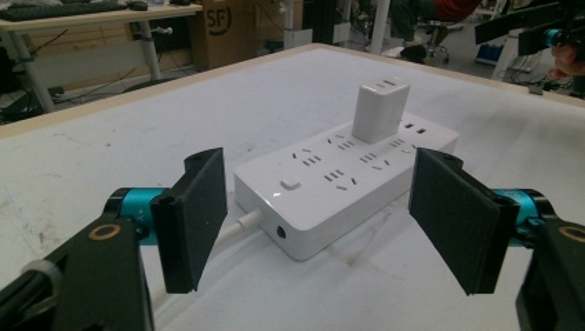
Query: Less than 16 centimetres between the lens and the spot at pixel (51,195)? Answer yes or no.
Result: No.
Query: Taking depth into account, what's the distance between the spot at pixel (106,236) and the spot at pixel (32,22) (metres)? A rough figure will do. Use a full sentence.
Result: Going straight from the spot at pixel (106,236) to the spot at pixel (32,22) covers 1.37 metres.
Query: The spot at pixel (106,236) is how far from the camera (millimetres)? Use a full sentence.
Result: The depth of the spot at pixel (106,236) is 65 millimetres.
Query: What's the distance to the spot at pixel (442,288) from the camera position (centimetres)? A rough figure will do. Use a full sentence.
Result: Relative to the camera, the spot at pixel (442,288) sits at a depth of 19 centimetres.
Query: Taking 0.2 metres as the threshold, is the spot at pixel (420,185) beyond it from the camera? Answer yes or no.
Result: No.
